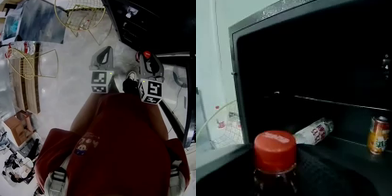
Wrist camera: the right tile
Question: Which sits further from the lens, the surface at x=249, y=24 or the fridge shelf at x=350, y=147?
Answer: When the fridge shelf at x=350, y=147 and the surface at x=249, y=24 are compared by camera distance, the farther is the fridge shelf at x=350, y=147.

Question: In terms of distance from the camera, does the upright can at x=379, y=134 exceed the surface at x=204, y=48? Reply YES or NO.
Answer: NO

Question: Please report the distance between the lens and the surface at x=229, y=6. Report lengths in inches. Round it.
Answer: Looking through the camera, the surface at x=229, y=6 is about 37 inches away.

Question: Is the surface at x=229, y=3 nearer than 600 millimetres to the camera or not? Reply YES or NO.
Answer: NO

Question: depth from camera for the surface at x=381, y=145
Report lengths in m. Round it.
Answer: From where the picture was taken, the surface at x=381, y=145 is about 0.38 metres away.

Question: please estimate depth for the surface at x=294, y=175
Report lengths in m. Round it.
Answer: The camera sees the surface at x=294, y=175 at a depth of 0.10 metres.

